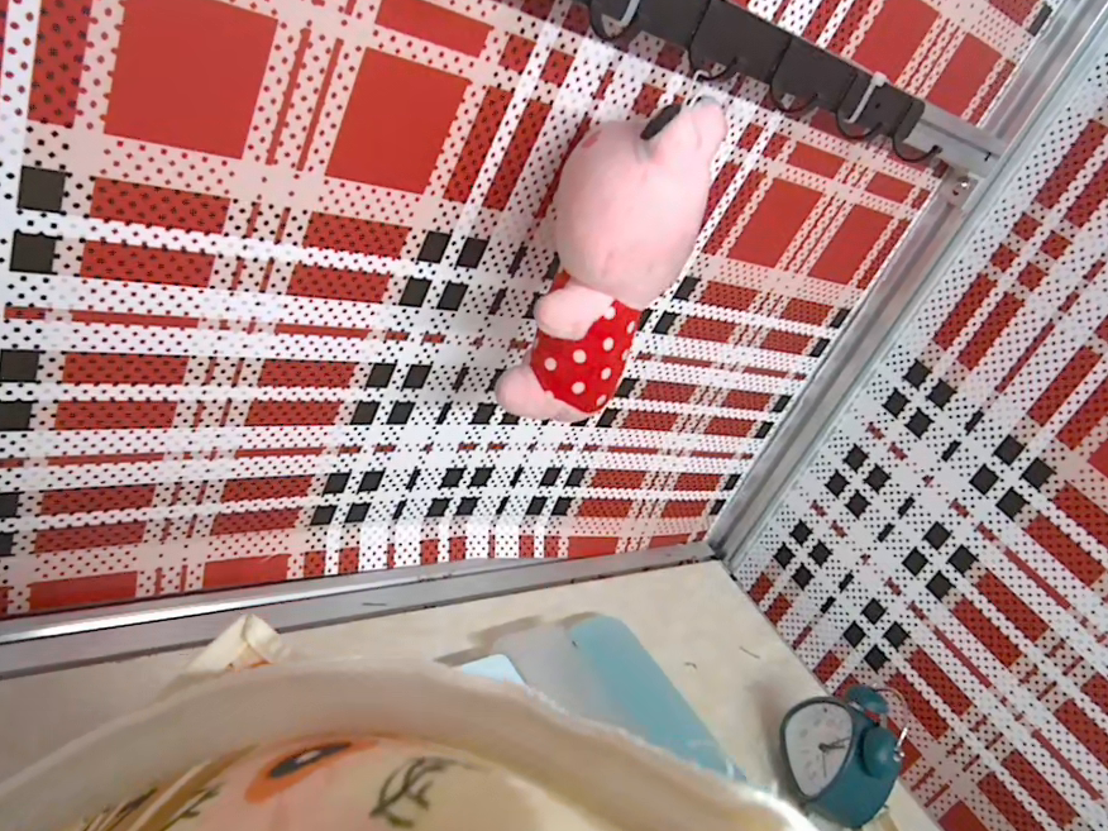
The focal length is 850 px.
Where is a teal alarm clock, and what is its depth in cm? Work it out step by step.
Position in the image: (836, 732)
Endpoints: (789, 776), (899, 745)
Apparent size = √((899 - 789)² + (776 - 745)²) = 114 px
True size ≈ 9.0 cm
Depth = focal length × true size / apparent size = 850 × 9.0 / 114 = 67.1 cm
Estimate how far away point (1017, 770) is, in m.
0.785
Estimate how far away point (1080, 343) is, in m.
0.739
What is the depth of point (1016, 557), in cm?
78.3
